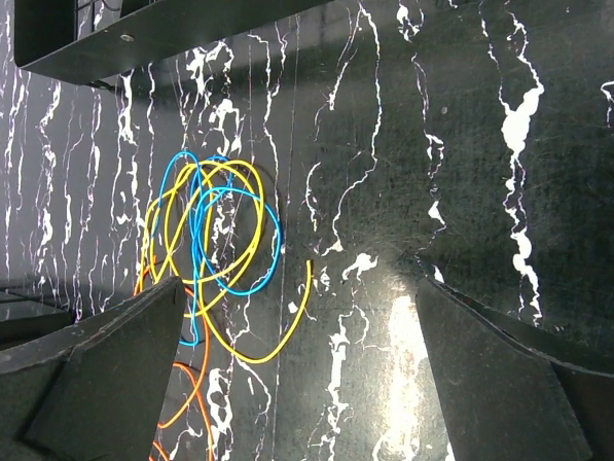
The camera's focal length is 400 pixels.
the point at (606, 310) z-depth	15.5 cm
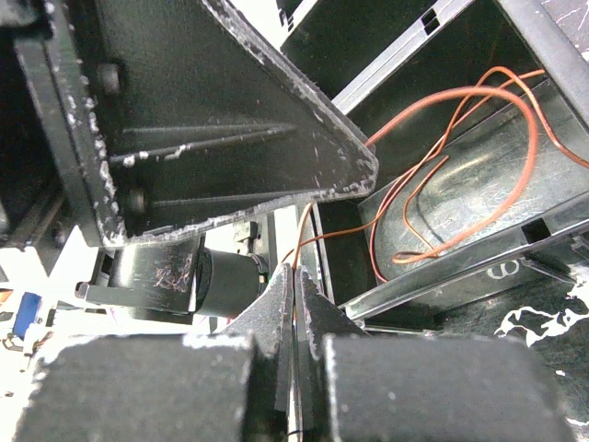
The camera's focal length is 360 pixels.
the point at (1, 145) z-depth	6.4 cm
